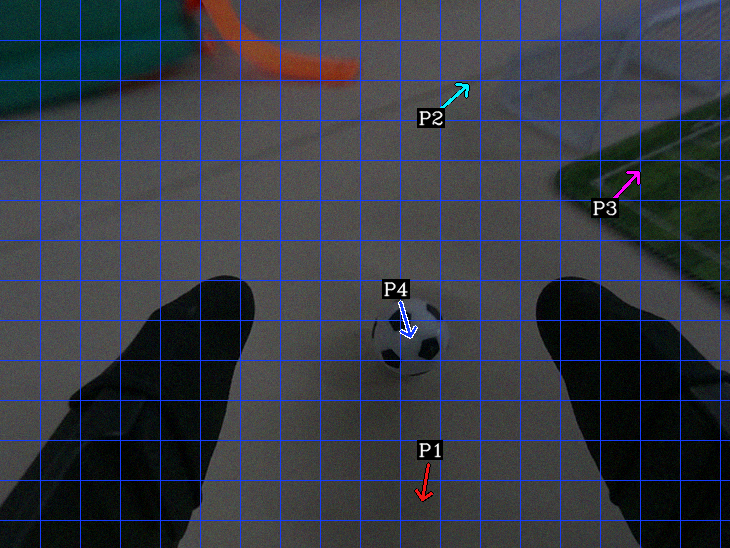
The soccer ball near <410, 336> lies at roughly 13 cm from the camera.
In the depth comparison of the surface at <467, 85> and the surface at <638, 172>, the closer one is the surface at <638, 172>.
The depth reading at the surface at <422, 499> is 11 cm.
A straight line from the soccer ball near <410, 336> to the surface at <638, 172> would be 14 cm long.
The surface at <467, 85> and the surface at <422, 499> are 25 cm apart.
